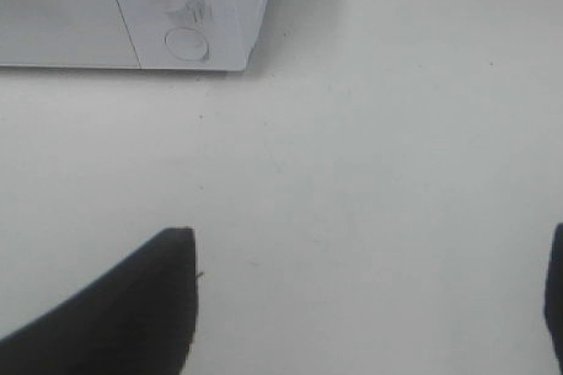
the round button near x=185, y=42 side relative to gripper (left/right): left
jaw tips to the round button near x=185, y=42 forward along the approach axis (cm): 40.8
